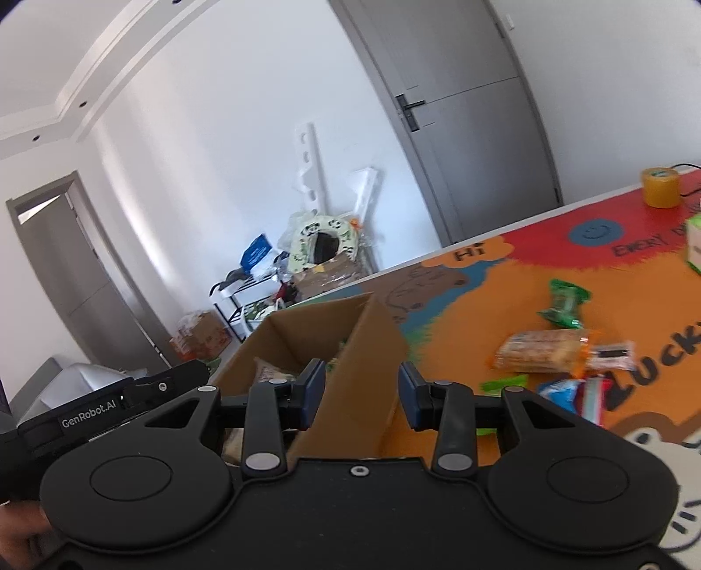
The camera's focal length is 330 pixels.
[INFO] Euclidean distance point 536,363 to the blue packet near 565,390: 4.2cm.
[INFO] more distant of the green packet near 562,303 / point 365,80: Point 365,80.
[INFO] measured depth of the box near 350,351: 25.3cm.
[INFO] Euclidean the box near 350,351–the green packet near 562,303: 21.6cm.
